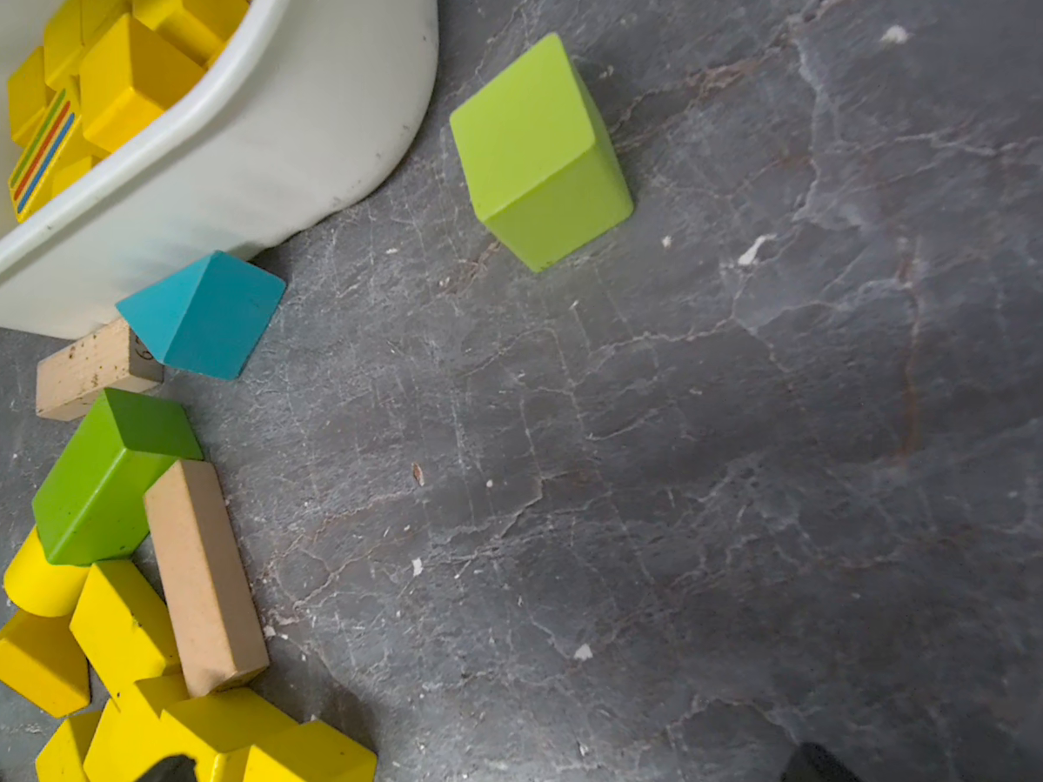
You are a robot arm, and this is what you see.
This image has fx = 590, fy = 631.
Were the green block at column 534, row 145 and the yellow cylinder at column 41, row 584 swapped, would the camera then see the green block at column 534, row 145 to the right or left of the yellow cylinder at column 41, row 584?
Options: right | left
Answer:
left
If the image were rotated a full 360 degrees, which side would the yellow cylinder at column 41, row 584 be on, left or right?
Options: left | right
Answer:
left
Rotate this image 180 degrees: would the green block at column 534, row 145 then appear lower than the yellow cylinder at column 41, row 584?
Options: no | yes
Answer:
yes
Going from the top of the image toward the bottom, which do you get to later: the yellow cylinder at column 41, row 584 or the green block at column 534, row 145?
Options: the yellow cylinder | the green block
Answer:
the yellow cylinder
